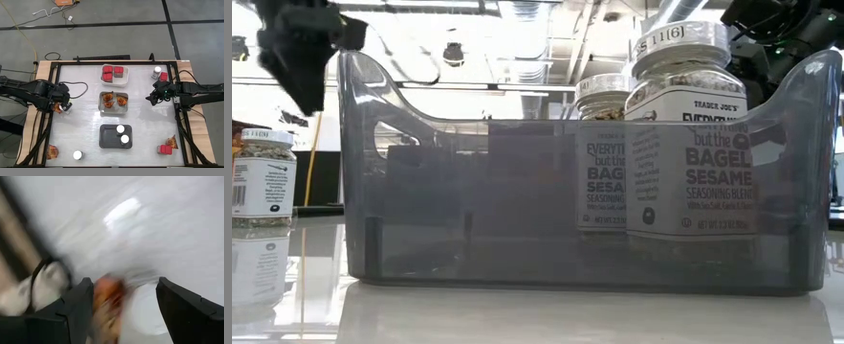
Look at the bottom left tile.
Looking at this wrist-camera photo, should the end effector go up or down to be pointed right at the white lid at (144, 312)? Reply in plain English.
In the picture, down.
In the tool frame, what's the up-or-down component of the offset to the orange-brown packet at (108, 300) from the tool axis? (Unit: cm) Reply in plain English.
4.7 cm down.
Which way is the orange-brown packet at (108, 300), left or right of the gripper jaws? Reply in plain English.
It's left for the orange-brown packet at (108, 300).
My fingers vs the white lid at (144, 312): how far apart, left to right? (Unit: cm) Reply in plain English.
Roughly 2.1 cm right.
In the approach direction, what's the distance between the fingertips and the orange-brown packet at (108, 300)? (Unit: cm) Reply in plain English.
The orange-brown packet at (108, 300) is 4.9 cm ahead.
